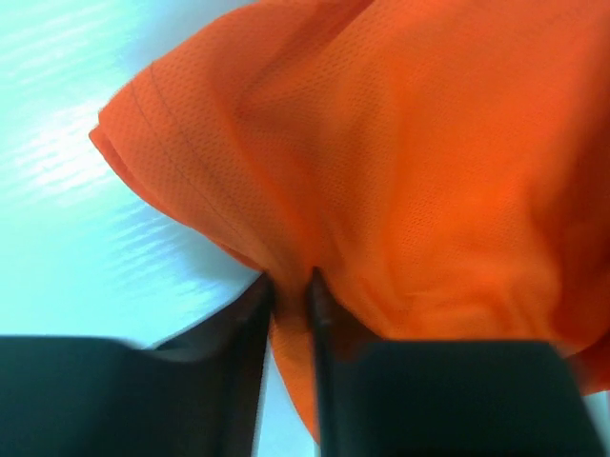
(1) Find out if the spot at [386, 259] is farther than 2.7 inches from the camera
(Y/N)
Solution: Y.
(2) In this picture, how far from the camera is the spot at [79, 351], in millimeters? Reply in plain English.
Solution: The z-distance from the camera to the spot at [79, 351] is 34 millimeters.
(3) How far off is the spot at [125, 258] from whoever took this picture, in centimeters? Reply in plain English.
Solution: In camera coordinates, the spot at [125, 258] has a depth of 13 centimeters.
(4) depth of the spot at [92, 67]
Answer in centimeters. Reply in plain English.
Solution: The range from the camera to the spot at [92, 67] is 11 centimeters.
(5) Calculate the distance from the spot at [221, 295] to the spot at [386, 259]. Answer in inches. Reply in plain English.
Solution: The 3D distance between the spot at [221, 295] and the spot at [386, 259] comes to 3 inches.
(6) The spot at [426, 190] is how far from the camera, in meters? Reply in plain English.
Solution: The spot at [426, 190] has a depth from the camera of 0.14 meters.
